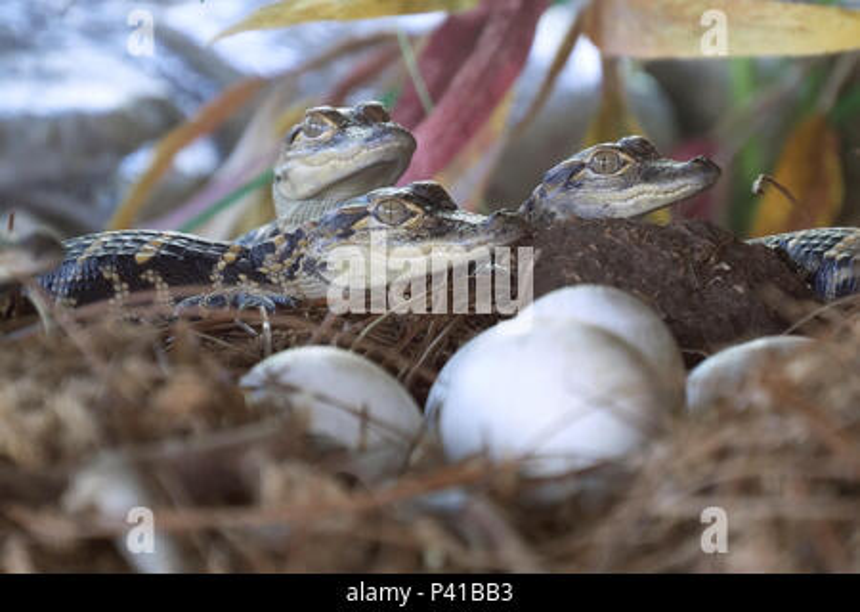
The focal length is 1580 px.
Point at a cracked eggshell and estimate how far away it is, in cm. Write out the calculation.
Location: (547, 396)
Edge pixels: (429, 400), (666, 394)
Apparent size = sqrt((666 - 429)^2 + (400 - 394)^2) = 237 px
True size: about 4.1 cm
Distance from the camera = focal length * true size / apparent size = 1580 * 4.1 / 237 = 27.3 cm
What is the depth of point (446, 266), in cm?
35.4
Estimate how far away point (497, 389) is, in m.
0.277
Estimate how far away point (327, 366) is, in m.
0.286
